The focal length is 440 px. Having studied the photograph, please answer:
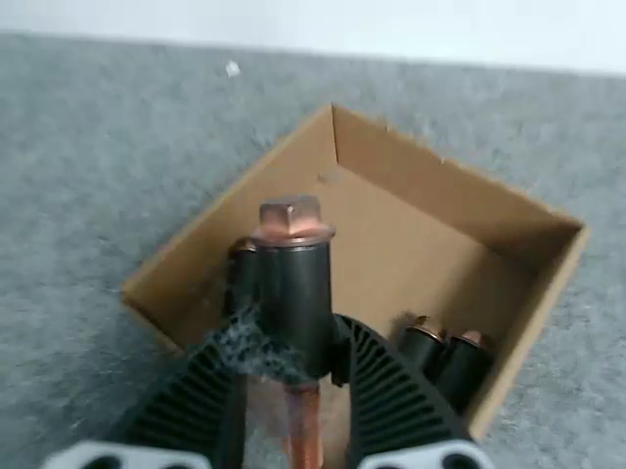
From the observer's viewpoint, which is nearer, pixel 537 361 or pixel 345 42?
pixel 537 361

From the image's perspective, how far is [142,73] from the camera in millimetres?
357

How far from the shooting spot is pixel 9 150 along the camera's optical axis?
314 millimetres

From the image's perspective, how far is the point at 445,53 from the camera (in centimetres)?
34.8

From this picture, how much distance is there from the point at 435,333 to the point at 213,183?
16.9 centimetres

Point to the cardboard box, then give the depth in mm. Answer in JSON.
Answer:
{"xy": [440, 175], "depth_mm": 234}

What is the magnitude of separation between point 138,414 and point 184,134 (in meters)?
0.265

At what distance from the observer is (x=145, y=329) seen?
0.235 metres

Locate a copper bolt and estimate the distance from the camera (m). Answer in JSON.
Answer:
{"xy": [289, 220], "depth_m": 0.102}

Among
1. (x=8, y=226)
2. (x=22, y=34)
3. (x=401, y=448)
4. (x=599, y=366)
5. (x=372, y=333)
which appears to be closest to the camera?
(x=401, y=448)

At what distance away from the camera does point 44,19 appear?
387mm

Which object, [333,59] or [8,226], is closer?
[8,226]

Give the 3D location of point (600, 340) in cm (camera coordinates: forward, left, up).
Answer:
(21.9, -13.6, -5.2)

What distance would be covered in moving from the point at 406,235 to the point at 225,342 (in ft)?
0.551

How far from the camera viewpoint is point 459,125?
0.306m

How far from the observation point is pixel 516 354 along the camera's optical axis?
0.168 meters

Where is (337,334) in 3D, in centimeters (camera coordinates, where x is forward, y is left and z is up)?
(11.4, -0.4, -2.6)

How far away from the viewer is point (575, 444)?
19.4 cm

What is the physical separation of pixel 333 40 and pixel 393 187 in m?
0.162

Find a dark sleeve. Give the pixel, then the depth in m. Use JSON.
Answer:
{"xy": [283, 293], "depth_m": 0.104}
